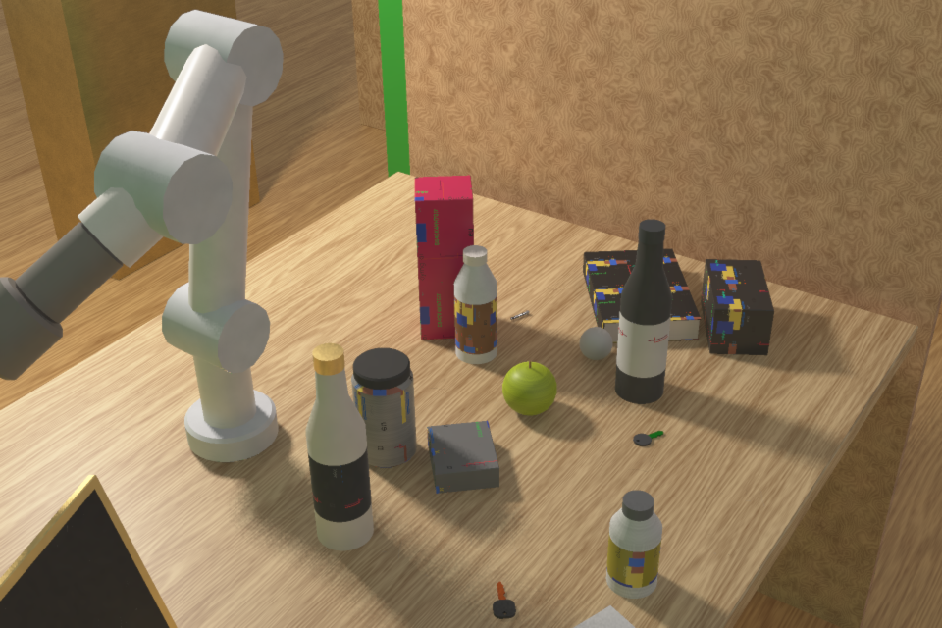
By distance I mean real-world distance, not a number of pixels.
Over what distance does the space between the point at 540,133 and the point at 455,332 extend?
47.5 centimetres

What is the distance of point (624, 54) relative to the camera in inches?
65.59

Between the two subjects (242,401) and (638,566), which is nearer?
(638,566)

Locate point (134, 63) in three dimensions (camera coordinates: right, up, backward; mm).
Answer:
(-803, 599, -2751)

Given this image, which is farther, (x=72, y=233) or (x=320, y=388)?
(x=320, y=388)

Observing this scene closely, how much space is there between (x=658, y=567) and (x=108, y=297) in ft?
6.629

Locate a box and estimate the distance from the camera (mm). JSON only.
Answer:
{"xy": [441, 247], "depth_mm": 1456}

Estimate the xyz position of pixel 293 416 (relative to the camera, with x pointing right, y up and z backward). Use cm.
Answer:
(-21.4, -12.4, -139.4)

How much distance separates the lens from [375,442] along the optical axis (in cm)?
128.5

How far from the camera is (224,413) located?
4.293ft

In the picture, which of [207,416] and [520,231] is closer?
[207,416]

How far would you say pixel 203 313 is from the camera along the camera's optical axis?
1243mm

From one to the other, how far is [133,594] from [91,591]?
5.6 centimetres

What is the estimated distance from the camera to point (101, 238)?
0.972 metres

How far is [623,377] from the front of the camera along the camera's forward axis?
139.8 centimetres

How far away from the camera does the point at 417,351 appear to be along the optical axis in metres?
1.507

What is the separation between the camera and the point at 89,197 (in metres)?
2.819

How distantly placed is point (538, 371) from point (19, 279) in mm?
611
